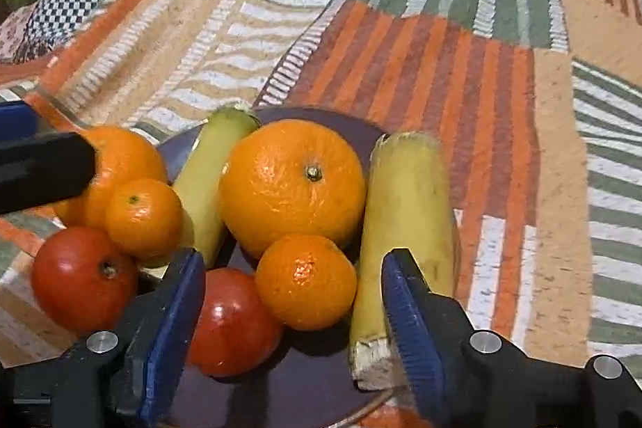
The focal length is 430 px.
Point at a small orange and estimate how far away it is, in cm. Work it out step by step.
Location: (304, 280)
Endpoints: (274, 242), (337, 321)
Span in pixels = sqrt((337 - 274)^2 + (321 - 242)^2) = 101 px
Physical span ≈ 3.7 cm
Distance = focal length * physical span / span in pixels = 430 * 3.7 / 101 = 15.8 cm
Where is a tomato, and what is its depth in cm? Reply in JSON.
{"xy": [238, 333], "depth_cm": 15.0}
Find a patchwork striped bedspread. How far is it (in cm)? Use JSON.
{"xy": [478, 19], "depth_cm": 32.6}
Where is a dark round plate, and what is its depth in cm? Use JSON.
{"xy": [300, 396], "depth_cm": 15.3}
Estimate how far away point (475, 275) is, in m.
0.184
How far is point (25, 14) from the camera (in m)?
0.817
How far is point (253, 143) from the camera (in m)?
0.187
